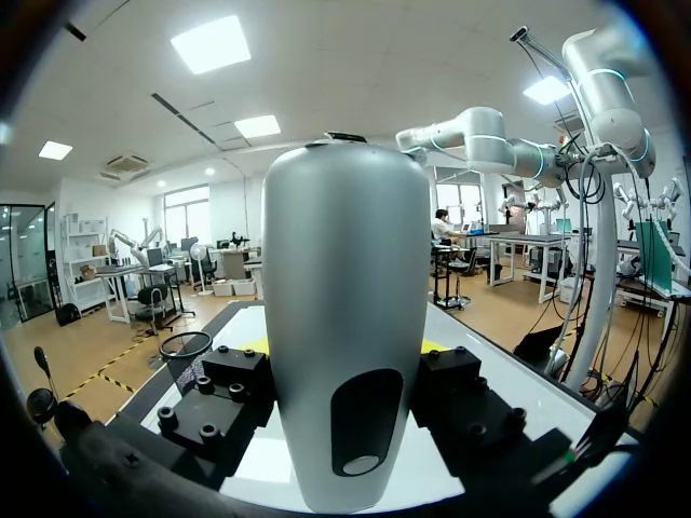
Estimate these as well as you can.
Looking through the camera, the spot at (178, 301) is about 2.9 m away.
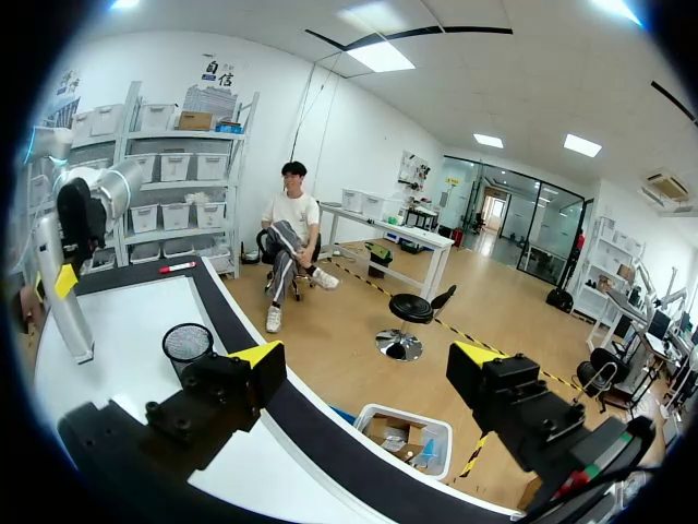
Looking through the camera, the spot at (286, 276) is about 1.6 m away.
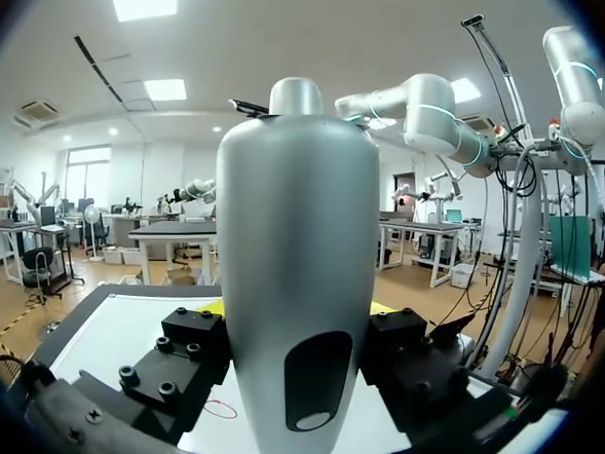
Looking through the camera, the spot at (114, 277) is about 2.0 m away.
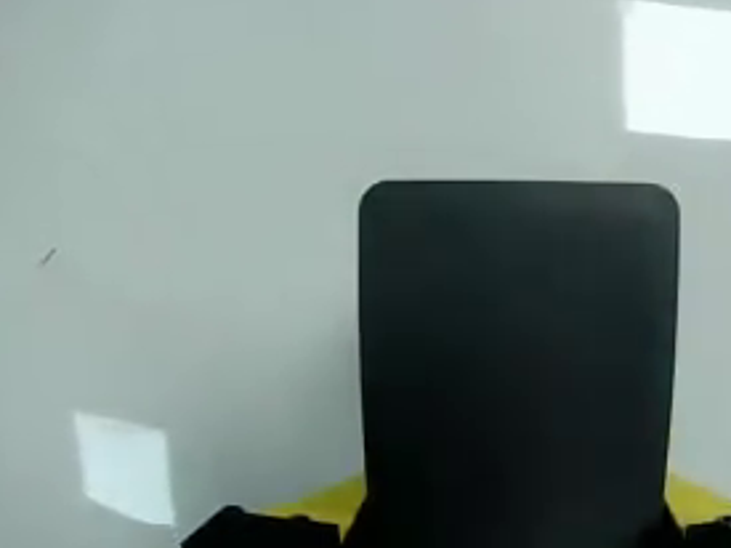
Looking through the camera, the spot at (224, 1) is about 0.2 m away.
